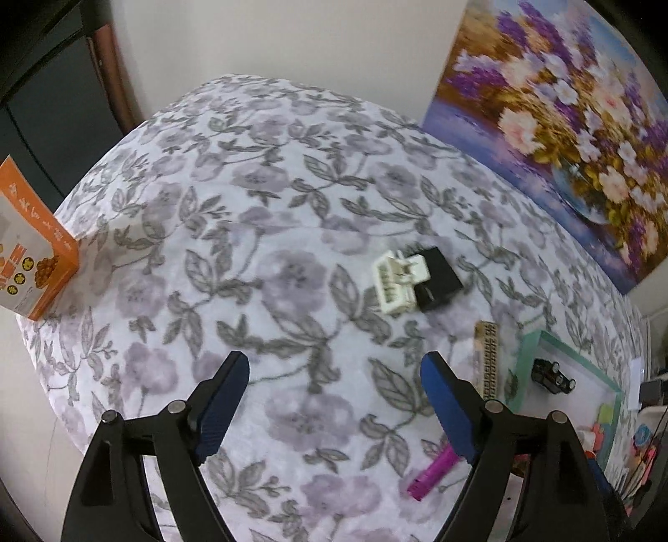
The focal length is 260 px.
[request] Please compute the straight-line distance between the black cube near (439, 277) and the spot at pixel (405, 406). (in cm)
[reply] 12.1 cm
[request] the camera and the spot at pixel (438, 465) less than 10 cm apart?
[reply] no
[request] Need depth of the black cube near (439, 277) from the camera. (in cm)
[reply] 22.4 cm
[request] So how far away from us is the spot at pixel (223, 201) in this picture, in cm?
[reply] 26.7 cm
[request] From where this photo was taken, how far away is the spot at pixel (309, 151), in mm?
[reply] 313 mm
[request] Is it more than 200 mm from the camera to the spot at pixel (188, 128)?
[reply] yes
